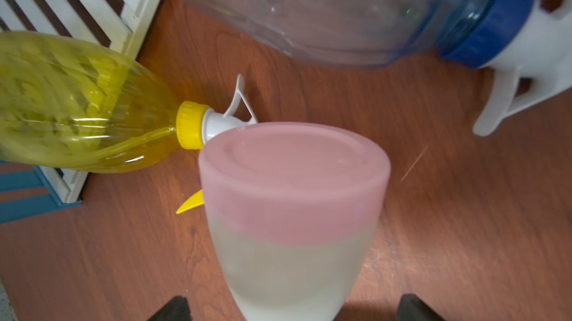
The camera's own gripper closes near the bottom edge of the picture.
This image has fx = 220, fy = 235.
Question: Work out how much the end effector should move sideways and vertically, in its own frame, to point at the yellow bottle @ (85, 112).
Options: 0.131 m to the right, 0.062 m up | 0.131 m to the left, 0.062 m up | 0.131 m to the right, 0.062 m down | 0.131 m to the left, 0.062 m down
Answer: 0.131 m to the left, 0.062 m up

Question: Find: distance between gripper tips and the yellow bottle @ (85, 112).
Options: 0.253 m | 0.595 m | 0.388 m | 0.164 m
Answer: 0.164 m

